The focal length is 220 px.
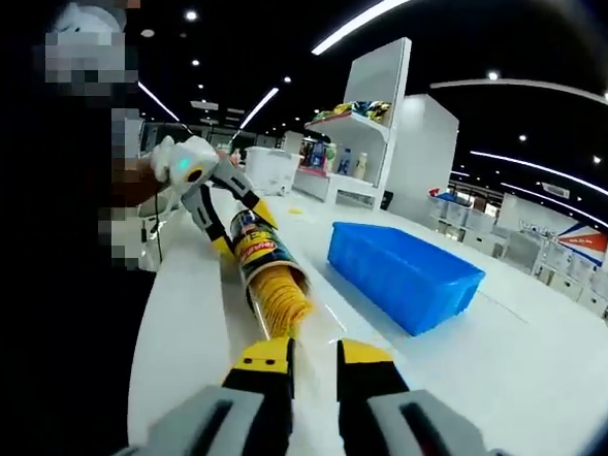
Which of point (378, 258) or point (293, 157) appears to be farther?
point (293, 157)

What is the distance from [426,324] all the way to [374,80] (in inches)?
66.98

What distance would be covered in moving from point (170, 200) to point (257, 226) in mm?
1482

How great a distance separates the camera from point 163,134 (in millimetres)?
5469

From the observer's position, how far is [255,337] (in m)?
0.18

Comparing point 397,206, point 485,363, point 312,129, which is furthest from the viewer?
point 397,206

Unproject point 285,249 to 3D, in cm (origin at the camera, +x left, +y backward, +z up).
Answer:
(2.0, -23.9, -2.3)

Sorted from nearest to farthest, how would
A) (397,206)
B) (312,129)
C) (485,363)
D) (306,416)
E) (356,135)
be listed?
(306,416) < (485,363) < (356,135) < (312,129) < (397,206)

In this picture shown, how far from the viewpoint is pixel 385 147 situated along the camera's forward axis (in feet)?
3.97

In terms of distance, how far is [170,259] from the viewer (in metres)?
0.28

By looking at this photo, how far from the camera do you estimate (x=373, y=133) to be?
123.7 centimetres

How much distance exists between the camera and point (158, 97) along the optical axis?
4.46m

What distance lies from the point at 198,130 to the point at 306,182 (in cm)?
626.8

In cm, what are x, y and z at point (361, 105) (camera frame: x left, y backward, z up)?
(-33.7, -114.7, 74.9)

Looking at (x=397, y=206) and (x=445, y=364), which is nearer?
(x=445, y=364)

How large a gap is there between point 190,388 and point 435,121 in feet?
11.95

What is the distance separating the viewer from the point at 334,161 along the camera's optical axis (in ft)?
5.11

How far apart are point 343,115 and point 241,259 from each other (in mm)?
1169

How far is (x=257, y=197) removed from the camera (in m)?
0.31

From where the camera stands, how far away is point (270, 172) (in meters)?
1.18

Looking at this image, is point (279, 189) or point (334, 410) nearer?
point (334, 410)

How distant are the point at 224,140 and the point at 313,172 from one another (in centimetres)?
571.4

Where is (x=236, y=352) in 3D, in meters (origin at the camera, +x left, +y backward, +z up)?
(0.059, -0.158, -0.105)
